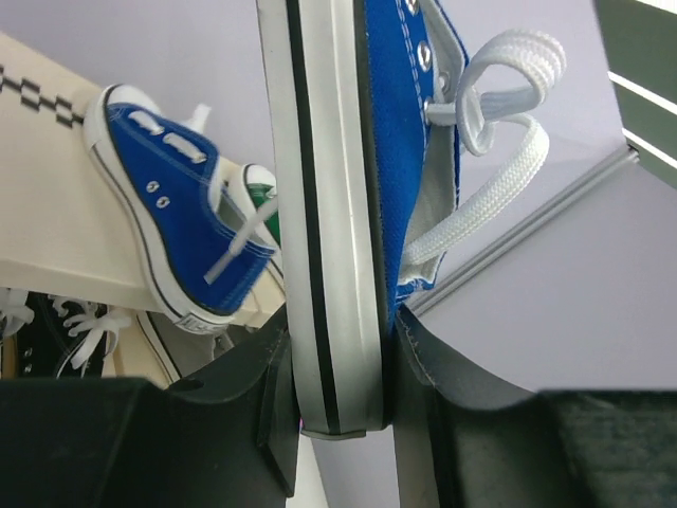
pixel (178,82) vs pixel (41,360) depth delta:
15.8 cm
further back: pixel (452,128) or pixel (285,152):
pixel (452,128)
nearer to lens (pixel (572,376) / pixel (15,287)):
pixel (15,287)
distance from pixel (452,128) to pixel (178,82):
46.9 cm
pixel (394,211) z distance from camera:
11.6 cm
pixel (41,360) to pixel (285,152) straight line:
36.6 cm
